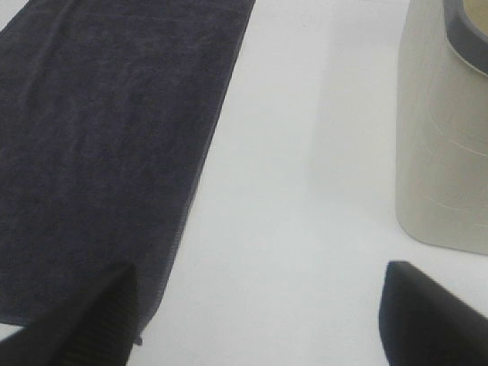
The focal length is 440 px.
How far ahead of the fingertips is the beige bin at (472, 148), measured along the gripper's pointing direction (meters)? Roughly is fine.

About 0.18 meters along the axis.

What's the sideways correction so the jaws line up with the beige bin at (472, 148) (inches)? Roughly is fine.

6 inches to the right or so.

